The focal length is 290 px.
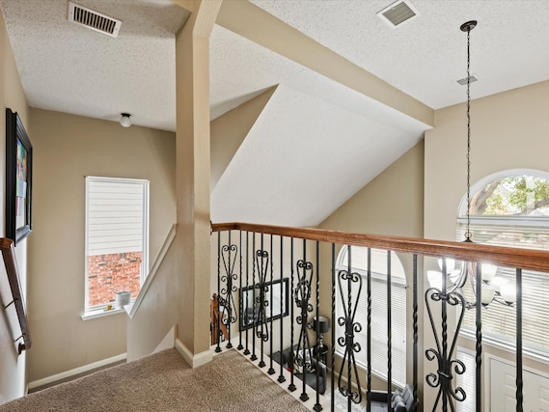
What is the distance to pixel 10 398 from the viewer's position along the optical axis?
2.03 m

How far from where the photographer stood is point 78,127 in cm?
395

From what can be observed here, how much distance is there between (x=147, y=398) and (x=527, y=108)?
454 centimetres

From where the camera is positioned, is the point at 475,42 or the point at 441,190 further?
the point at 441,190

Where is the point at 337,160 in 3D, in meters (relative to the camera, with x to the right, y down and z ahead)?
(0.97, -0.70, 4.47)

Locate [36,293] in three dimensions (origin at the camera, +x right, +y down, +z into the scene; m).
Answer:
(-2.95, 1.09, 3.71)

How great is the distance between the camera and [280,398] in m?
1.60

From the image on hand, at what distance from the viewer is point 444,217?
402 centimetres

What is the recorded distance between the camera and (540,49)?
2.61m

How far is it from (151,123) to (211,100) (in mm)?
1541

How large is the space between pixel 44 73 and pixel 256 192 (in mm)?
2648

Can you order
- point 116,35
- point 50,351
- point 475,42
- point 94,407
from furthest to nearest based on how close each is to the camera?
1. point 50,351
2. point 475,42
3. point 116,35
4. point 94,407

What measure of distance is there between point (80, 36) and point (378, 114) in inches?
122

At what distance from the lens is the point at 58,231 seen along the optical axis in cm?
386

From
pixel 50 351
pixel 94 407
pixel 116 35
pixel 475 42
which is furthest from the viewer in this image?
pixel 50 351

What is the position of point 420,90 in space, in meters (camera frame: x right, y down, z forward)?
(1.76, -1.40, 3.50)

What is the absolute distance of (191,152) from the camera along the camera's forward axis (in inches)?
75.0

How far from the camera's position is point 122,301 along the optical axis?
4241 mm

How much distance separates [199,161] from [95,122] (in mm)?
3070

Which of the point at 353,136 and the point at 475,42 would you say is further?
the point at 353,136

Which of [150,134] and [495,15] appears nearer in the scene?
[495,15]

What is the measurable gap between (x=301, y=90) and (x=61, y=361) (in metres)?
4.48

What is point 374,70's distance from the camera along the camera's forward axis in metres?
3.06
